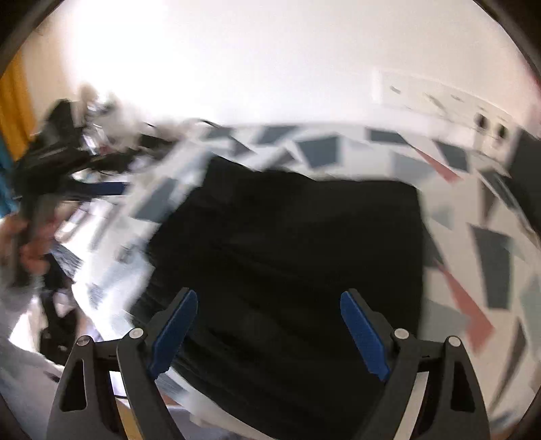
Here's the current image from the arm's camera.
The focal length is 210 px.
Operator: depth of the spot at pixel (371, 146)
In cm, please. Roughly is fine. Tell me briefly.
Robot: 36 centimetres, roughly.
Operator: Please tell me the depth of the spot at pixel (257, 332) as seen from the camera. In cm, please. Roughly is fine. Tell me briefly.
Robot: 18 centimetres from the camera.
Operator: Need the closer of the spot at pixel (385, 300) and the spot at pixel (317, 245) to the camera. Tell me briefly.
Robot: The spot at pixel (385, 300).
